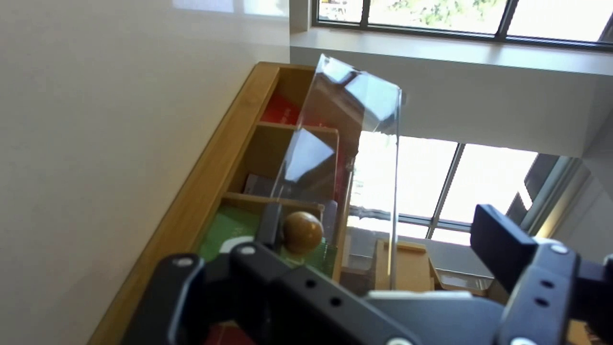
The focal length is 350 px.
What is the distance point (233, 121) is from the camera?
23.9 centimetres

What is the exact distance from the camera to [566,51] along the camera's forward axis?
2096 millimetres

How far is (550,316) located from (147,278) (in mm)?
152

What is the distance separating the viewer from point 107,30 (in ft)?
0.411

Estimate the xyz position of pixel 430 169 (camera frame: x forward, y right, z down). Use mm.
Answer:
(2842, 980, -37)

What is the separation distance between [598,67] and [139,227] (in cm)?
251.1

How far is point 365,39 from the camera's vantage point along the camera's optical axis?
7.299 ft

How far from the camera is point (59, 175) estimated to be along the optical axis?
4.47 inches

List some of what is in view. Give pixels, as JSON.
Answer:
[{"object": "round wooden knob", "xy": [303, 232]}]

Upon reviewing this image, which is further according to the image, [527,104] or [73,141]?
[527,104]

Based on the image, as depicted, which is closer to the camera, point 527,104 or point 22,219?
point 22,219

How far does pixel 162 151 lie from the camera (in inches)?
6.77

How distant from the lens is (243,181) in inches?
10.11

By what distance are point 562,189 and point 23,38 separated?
3.226m

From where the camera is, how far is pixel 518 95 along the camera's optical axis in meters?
2.047

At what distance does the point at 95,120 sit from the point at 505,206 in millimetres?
3367

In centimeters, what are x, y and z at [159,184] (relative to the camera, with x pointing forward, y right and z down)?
(17.3, -7.4, 0.5)

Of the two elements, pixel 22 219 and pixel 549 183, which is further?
pixel 549 183
